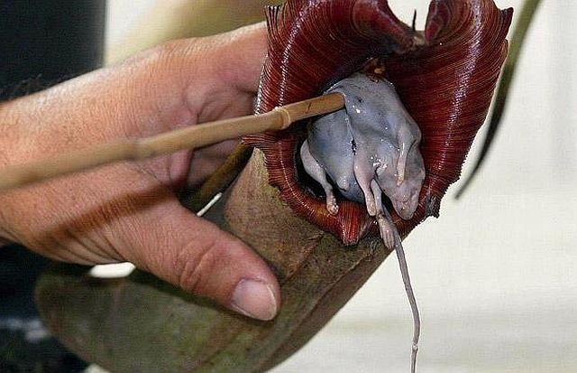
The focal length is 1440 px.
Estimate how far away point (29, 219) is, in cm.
69.2
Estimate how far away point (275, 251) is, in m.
0.651
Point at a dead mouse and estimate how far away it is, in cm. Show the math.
Position in the image: (367, 151)
Opposite edges: (345, 79), (392, 247)
Apparent size = sqrt((392 - 345)^2 + (247 - 79)^2) = 174 px
Actual size: about 6.8 cm
Depth = focal length * actual size / apparent size = 1440 * 6.8 / 174 = 56.3 cm
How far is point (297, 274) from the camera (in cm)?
65.3
